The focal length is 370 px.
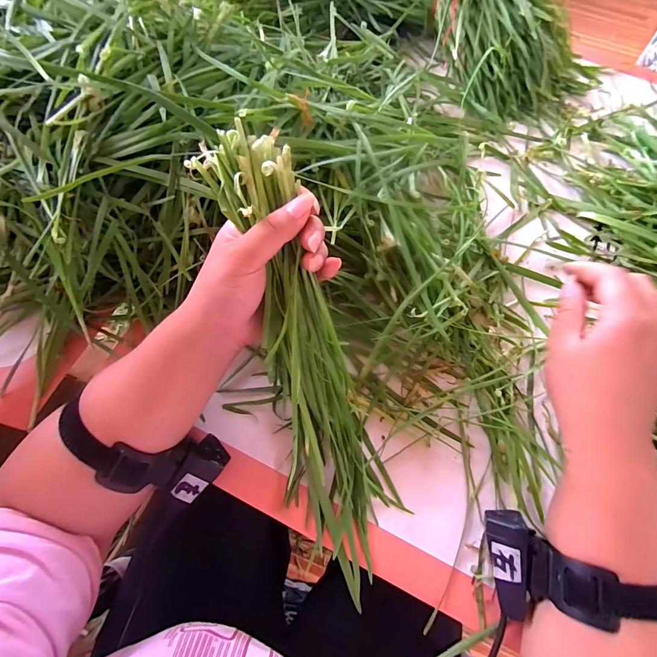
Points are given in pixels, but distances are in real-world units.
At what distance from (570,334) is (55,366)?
45.8 cm

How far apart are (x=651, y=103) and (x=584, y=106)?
0.111 metres

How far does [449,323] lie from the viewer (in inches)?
13.96

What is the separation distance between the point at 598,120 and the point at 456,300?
38.7cm

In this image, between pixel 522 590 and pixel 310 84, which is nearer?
pixel 522 590

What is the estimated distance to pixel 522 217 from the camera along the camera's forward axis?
0.444 m

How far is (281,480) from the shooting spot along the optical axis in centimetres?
32.9

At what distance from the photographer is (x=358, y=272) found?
39.3 centimetres

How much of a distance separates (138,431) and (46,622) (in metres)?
0.121

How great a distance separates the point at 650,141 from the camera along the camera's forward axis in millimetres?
459

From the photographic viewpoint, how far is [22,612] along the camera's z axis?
0.724 ft

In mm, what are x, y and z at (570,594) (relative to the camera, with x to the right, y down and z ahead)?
(163, 179, 247)

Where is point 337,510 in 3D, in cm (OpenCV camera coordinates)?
(0.8, 15.9, 32.0)

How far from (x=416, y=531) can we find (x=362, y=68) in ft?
1.796

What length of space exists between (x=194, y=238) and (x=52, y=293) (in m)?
0.143

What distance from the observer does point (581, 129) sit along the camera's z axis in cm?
49.9

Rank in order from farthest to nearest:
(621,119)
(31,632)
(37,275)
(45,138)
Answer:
(621,119)
(37,275)
(45,138)
(31,632)

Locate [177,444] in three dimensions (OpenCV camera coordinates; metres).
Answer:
(-0.123, 0.095, 0.299)

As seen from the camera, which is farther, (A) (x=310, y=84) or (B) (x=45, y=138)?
(A) (x=310, y=84)

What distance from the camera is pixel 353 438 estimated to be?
316 millimetres

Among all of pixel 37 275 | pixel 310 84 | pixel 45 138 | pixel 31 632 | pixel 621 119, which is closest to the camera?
pixel 31 632

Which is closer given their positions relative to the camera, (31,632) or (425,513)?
(31,632)

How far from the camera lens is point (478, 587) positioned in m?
0.307
